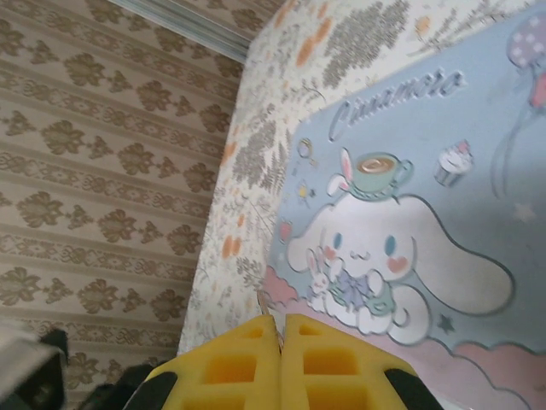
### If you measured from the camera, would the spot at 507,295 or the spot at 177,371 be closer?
The spot at 177,371 is nearer.

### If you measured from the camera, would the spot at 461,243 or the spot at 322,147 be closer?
The spot at 461,243 is nearer.

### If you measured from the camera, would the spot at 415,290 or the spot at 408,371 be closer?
The spot at 408,371 is nearer.

